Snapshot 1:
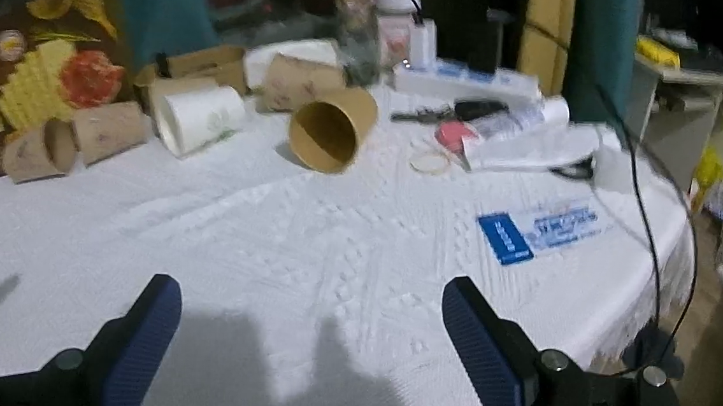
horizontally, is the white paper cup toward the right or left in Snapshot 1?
left
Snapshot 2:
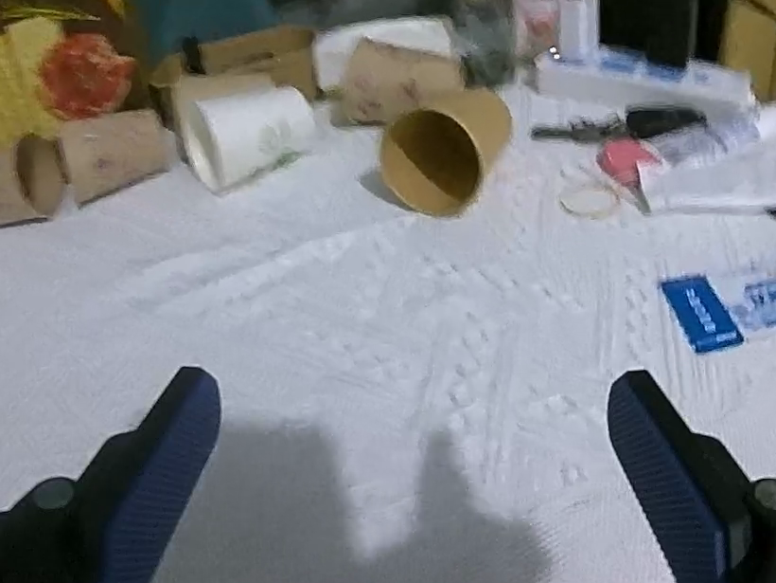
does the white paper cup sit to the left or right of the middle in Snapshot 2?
left
